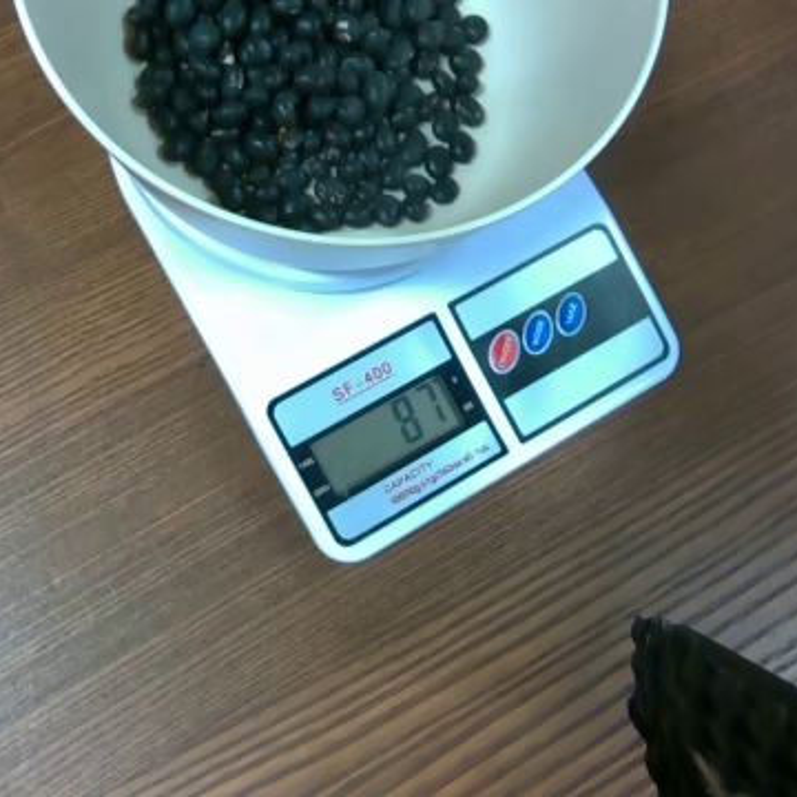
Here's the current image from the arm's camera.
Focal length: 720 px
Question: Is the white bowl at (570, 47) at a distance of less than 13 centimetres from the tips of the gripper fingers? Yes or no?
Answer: no

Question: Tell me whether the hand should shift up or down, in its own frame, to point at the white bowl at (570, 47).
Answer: up

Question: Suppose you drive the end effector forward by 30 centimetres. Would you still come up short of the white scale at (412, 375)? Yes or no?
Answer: no

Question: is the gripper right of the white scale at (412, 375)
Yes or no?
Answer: no

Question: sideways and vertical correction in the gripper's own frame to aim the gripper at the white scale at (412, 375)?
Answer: right: 3.4 centimetres; down: 2.9 centimetres

